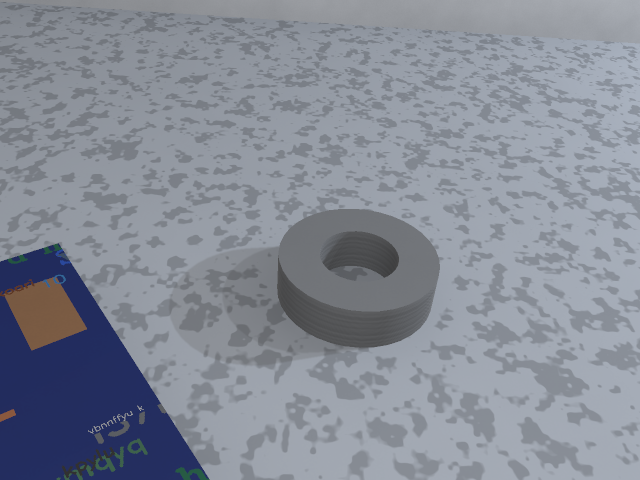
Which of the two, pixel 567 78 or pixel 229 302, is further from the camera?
pixel 567 78

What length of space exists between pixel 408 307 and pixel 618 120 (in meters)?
0.258

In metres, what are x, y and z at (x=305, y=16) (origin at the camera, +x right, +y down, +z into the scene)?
(-0.011, -0.177, 0.524)

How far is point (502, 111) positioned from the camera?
422 millimetres

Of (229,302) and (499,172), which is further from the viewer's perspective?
(499,172)

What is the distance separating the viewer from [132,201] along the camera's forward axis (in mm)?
317

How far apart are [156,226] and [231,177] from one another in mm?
54

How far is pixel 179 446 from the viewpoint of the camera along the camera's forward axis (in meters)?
0.193

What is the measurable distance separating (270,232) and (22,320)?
0.115 meters

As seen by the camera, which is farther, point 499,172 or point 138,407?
point 499,172

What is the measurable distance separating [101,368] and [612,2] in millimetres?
484

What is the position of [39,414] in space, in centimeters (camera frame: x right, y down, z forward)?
(-8.4, 5.2, 19.9)

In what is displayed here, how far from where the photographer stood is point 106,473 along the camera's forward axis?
185 millimetres

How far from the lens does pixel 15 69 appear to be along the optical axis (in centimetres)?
42.2

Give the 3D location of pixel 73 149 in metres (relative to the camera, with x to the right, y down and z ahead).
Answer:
(-0.131, -0.048, 0.351)

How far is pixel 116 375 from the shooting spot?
0.213m

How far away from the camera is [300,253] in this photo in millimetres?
264

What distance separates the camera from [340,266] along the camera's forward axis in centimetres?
28.9

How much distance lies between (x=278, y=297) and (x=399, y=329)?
52 mm

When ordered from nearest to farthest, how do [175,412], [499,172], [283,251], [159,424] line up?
[159,424] → [175,412] → [283,251] → [499,172]

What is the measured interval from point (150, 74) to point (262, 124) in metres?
0.097

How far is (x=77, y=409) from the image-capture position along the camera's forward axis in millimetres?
201

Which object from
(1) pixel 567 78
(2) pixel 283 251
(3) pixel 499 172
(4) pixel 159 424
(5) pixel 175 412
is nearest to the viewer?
(4) pixel 159 424
